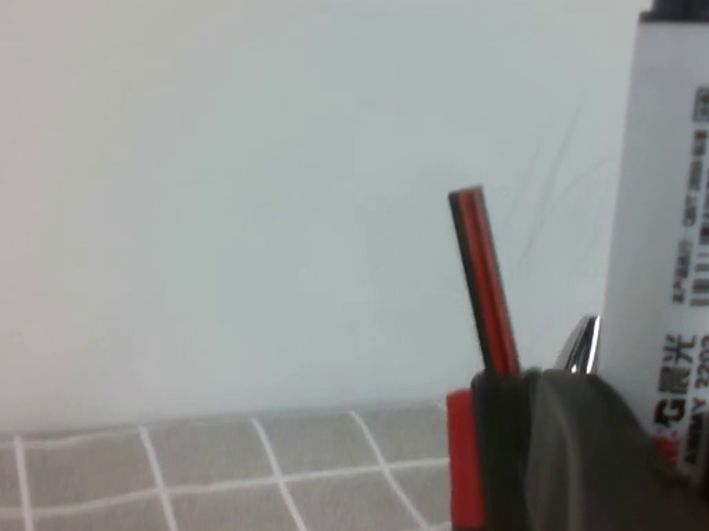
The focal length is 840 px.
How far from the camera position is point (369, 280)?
1.268 ft

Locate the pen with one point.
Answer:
(693, 205)

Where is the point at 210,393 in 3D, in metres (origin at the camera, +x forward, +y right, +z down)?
(0.382, -0.066, 0.058)

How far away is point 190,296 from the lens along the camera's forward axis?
35.5 cm

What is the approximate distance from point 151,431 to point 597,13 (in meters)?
0.269

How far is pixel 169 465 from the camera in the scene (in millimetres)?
364

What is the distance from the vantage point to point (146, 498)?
1.124ft

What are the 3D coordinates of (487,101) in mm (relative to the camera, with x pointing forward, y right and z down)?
(366, 58, -71)

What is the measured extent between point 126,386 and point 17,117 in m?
0.127

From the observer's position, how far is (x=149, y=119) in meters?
0.314

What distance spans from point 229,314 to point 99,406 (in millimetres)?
69

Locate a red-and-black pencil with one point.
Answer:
[484,280]

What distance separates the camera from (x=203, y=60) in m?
0.312

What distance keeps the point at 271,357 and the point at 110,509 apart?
0.316 feet

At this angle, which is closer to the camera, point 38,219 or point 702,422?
point 702,422

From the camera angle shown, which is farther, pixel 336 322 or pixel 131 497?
pixel 336 322

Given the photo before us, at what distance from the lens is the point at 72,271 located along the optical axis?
0.330 m

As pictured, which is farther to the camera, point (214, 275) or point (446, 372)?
point (446, 372)

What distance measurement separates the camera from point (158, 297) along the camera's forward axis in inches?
13.76
